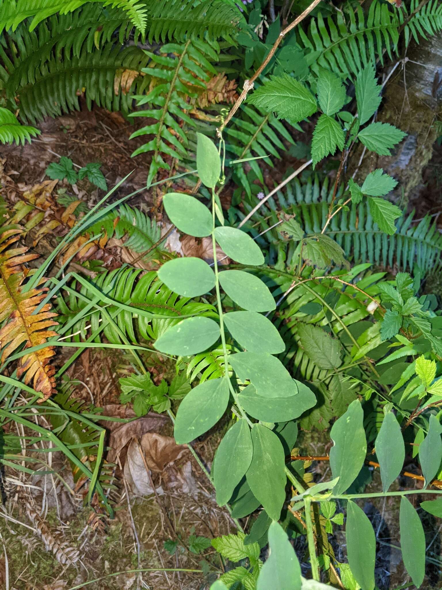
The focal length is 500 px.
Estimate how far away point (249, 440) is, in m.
0.274
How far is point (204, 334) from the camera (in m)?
0.257
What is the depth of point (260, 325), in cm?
25.7
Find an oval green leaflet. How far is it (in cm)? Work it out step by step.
Pixel: (348, 446)
Endpoints: (342, 493), (354, 399)
Apparent size = sqrt((354 - 342)^2 + (493 - 399)^2) = 95 px
Physical size ≈ 5.0 cm
Depth = focal length * physical size / apparent size = 500 * 5.0 / 95 = 26.3 cm
